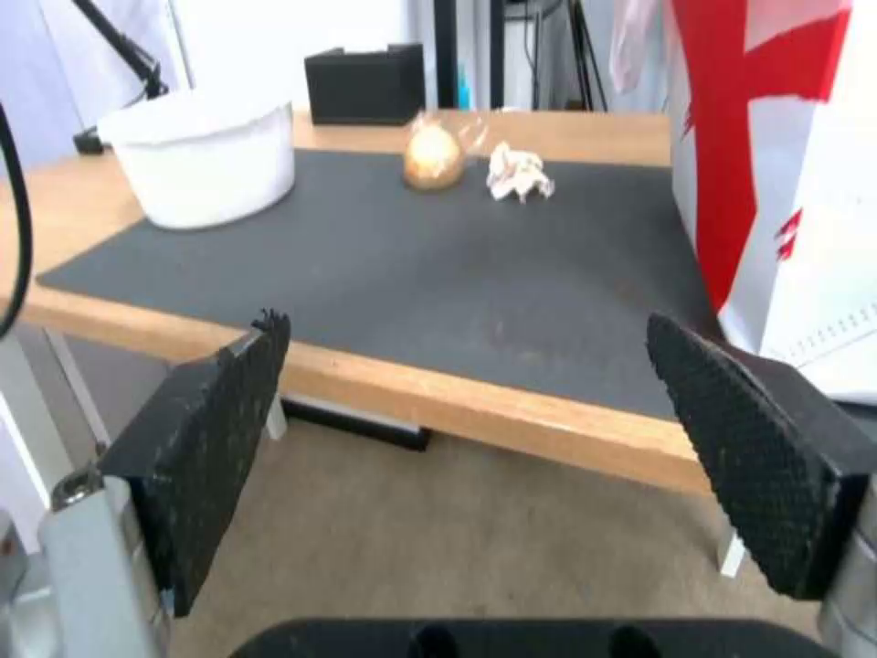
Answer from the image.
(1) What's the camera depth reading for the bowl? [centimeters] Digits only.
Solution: 48.7
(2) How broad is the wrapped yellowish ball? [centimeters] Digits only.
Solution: 7.5
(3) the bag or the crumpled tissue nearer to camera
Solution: bag
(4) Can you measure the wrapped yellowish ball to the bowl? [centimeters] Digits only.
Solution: 25.7
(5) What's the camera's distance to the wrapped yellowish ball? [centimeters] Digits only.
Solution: 54.8
